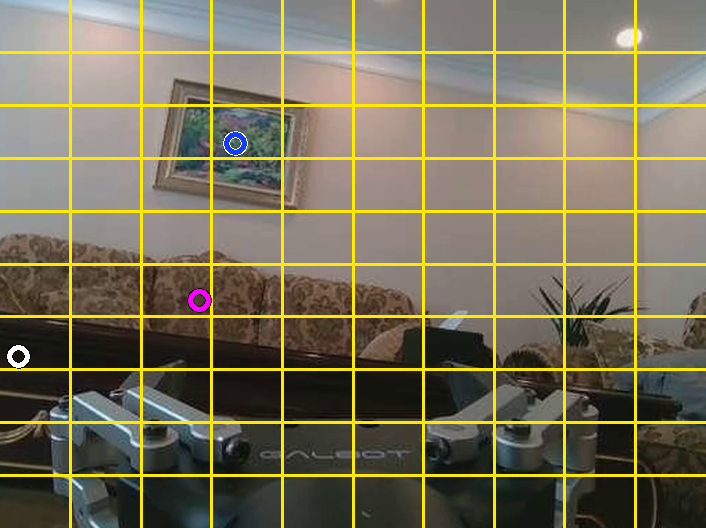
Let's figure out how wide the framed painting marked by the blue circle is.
0.82 m
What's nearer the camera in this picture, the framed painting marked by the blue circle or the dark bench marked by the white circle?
the dark bench
